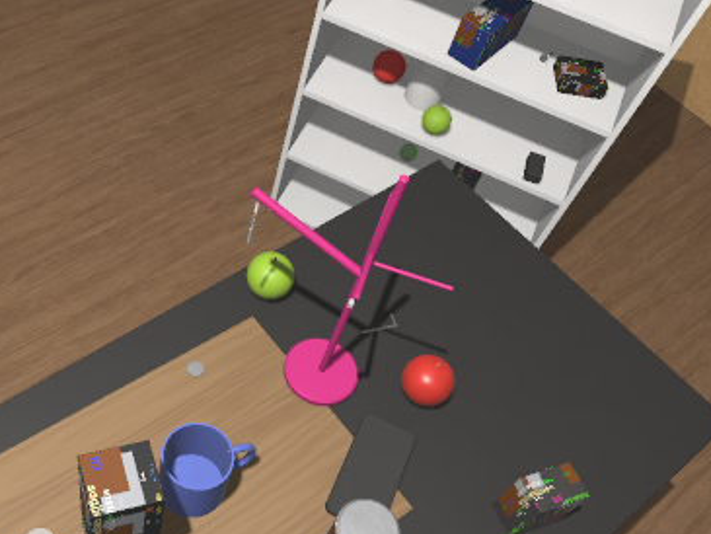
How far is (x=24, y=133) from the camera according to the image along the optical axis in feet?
7.017

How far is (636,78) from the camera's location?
173.3cm

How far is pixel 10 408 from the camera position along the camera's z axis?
3.271ft

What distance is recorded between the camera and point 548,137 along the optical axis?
1967 millimetres

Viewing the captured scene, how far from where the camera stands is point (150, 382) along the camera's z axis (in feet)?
3.510
